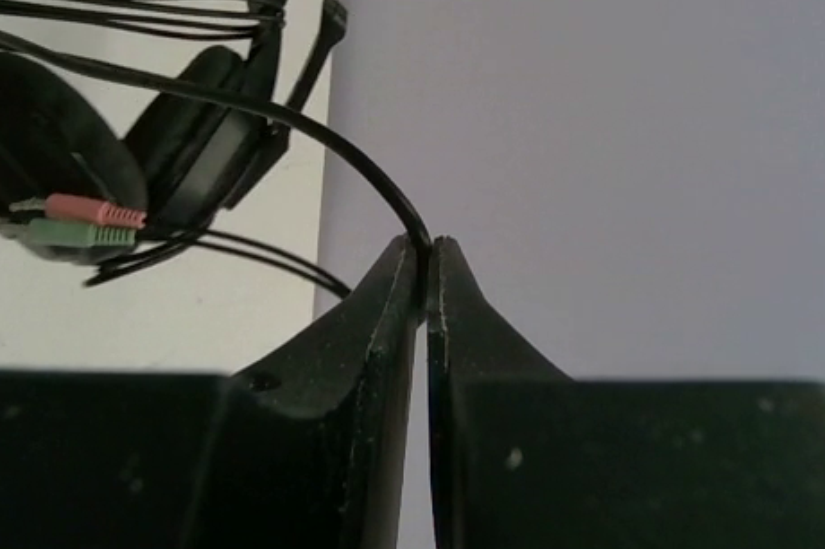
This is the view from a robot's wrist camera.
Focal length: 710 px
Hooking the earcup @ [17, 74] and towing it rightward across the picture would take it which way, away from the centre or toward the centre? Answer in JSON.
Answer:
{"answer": "toward the centre"}
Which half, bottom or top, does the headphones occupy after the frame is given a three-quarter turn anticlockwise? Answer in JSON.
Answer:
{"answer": "top"}
